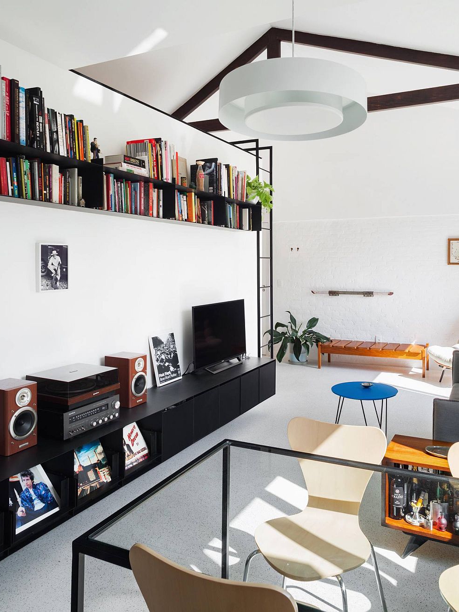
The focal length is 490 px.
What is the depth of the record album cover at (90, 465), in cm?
296.5
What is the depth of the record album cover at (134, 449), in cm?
330.5
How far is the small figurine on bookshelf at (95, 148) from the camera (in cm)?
322.7
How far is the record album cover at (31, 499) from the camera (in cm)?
258.0
